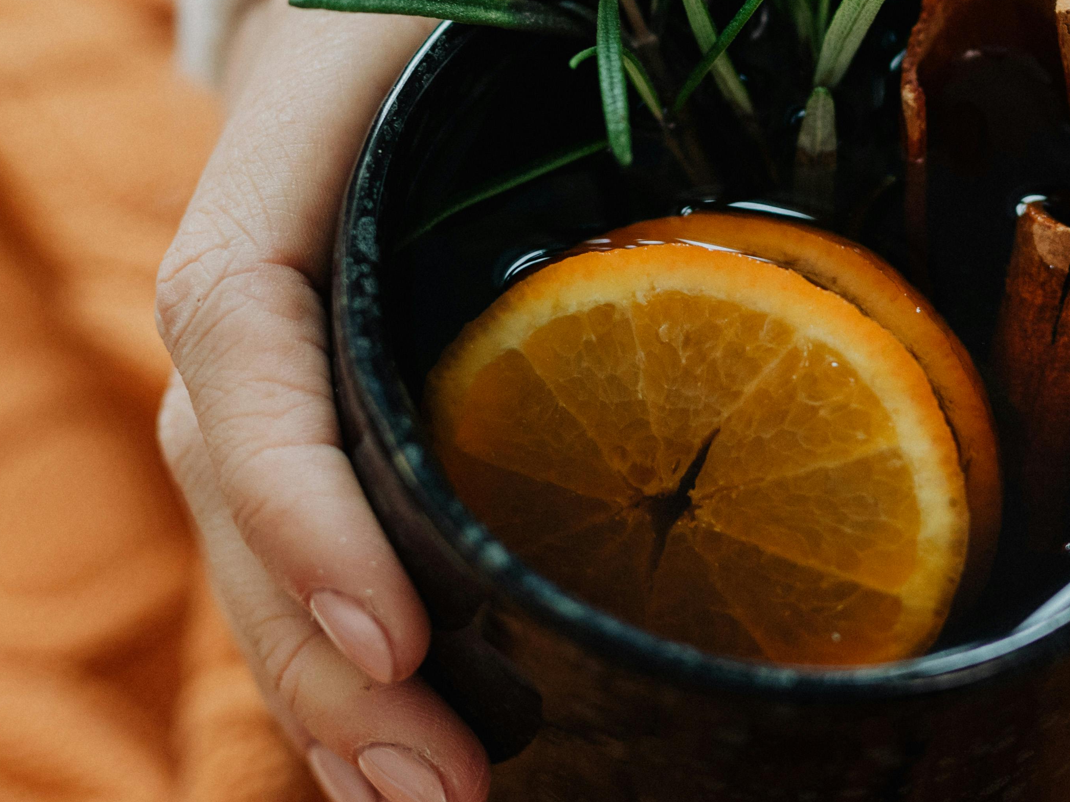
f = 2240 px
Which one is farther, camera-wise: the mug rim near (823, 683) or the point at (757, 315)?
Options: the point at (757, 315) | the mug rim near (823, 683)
the point at (757, 315)
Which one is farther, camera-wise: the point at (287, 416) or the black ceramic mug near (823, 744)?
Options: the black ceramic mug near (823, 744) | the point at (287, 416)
the point at (287, 416)
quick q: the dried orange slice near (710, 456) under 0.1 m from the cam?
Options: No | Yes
No
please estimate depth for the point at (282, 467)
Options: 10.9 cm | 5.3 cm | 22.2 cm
22.2 cm
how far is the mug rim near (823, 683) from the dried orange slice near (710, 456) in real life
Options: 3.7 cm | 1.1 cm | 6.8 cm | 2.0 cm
3.7 cm
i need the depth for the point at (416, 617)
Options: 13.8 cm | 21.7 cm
21.7 cm
